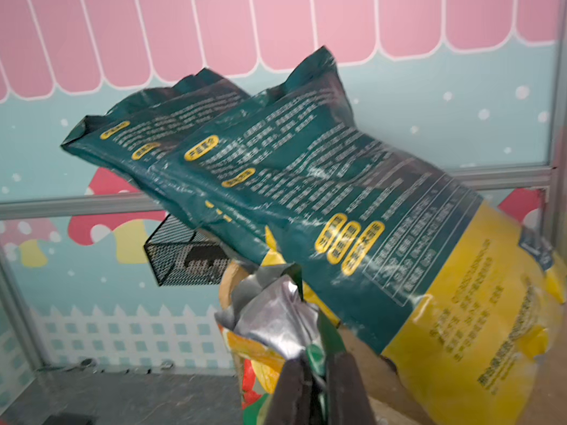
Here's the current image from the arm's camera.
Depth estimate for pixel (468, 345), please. 20.3 cm
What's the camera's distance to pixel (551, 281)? 23.2 cm
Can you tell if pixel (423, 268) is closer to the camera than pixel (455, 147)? yes
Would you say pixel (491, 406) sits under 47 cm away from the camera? yes
